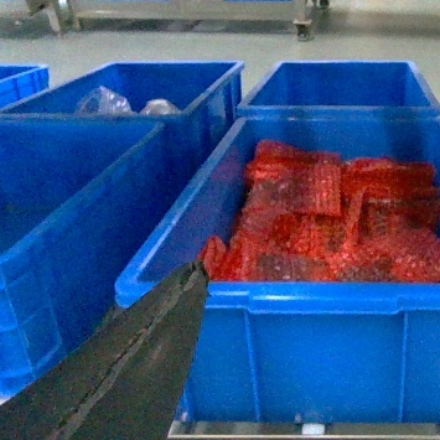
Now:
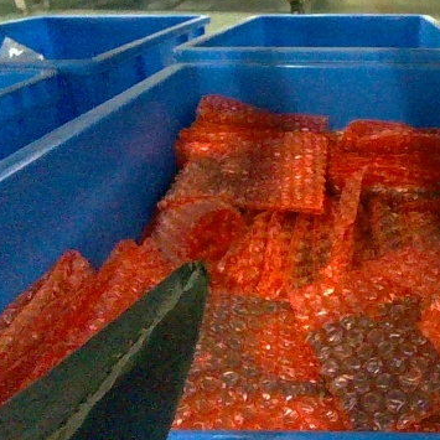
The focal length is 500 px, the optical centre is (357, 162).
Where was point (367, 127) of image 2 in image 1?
[365, 162]
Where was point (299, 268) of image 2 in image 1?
[328, 245]
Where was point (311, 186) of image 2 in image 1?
[332, 199]
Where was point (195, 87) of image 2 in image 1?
[253, 133]
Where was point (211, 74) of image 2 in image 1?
[263, 125]
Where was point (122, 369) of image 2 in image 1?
on the gripper
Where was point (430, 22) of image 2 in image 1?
[413, 72]
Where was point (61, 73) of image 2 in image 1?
[166, 123]
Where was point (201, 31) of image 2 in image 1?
[239, 77]
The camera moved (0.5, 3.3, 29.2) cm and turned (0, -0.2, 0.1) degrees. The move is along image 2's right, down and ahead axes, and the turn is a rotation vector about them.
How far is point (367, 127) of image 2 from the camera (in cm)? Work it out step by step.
Same point in image 1: (365, 162)
Lens distortion: small
With the camera's turn undone = (365, 162) rotated by (0, 0.2, -0.1) degrees = (367, 162)
Disparity in y = 162 − 127 = 35 px
Pixels from centre = 162 − 162 = 0 px
Depth = (focal length × move down − pixels from centre × move ahead) / disparity = (500 × 3.3 − 0 × 29.2) / 35 = (1650 − 0) / 35 = 1650 / 35 = 47.1 cm
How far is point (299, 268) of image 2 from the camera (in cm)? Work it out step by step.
Same point in image 1: (328, 245)
Lens distortion: small
With the camera's turn undone = (328, 245) rotated by (0, 0.2, -0.1) degrees = (330, 245)
Disparity in x = 330 − 299 = 31 px
Pixels from centre = 330 − 357 = -27 px
Depth = (focal length × move right − pixels from centre × move ahead) / disparity = (500 × 0.5 − (-27) × 29.2) / 31 = (250 − (-788.4)) / 31 = 1038.4 / 31 = 33.5 cm
